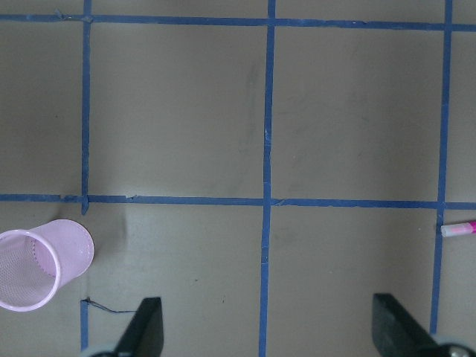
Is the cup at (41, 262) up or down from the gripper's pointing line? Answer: It's down.
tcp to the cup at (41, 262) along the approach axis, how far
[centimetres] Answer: 29.5 cm in the pointing direction.
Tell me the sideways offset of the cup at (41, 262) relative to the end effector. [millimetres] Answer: About 279 mm to the left.
